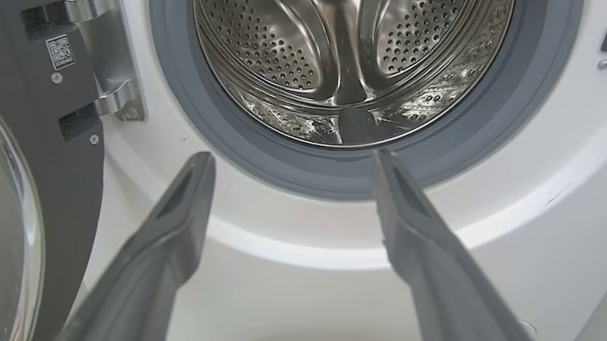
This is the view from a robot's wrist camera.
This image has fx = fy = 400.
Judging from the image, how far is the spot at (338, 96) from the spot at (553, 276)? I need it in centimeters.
Around 46.5 cm
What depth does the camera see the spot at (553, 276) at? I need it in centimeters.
Around 45.6 cm
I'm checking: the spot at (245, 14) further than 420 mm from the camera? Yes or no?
Yes
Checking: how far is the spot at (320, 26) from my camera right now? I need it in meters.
Around 0.685 m
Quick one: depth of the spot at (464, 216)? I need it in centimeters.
Around 43.0 cm
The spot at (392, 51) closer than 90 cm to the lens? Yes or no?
Yes
